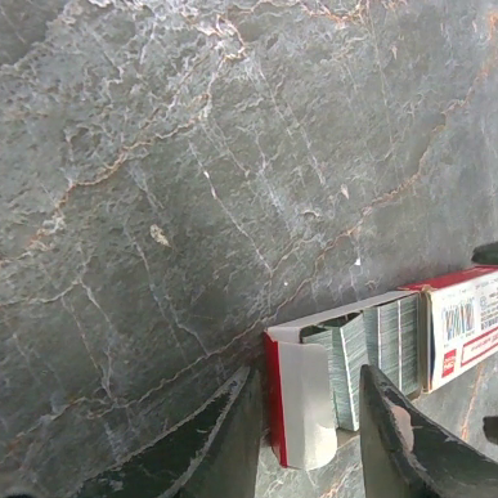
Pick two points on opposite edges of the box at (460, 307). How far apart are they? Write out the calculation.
Actual size ≈ 3.9 cm
Edge pixels: (454, 273), (472, 366)
Size in the image = √((472 − 454)² + (366 − 273)²) = 95 px
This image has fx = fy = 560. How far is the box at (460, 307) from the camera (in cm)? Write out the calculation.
Depth = focal length × actual size / size in the image = 560 × 3.9 / 95 = 23.0 cm
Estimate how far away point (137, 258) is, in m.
0.123
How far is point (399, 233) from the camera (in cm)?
20.8
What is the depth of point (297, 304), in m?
0.166
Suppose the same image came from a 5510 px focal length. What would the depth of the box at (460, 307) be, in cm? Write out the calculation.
Depth = focal length × actual size / size in the image = 5510 × 3.9 / 95 = 226.2 cm
